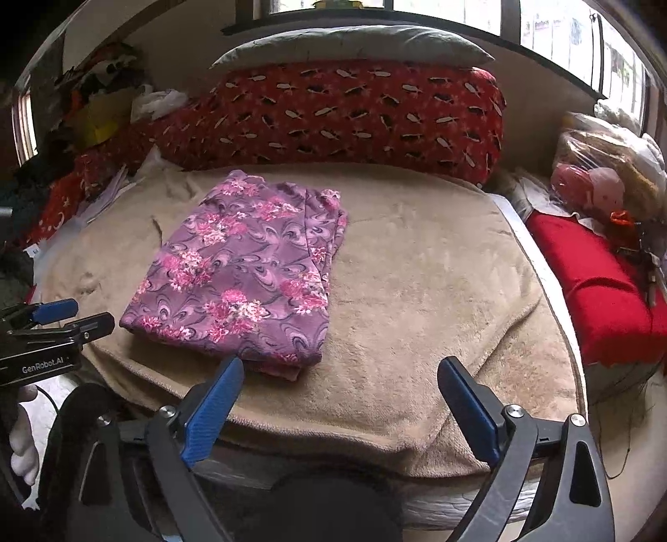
point (480, 156) depth estimate: 52cm
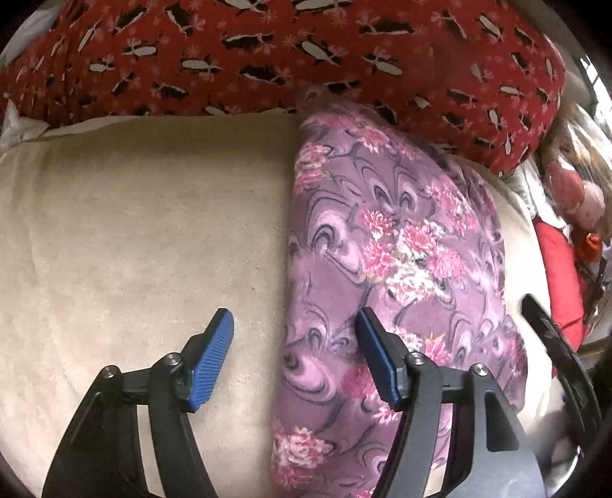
point (202, 155) depth estimate: 17cm
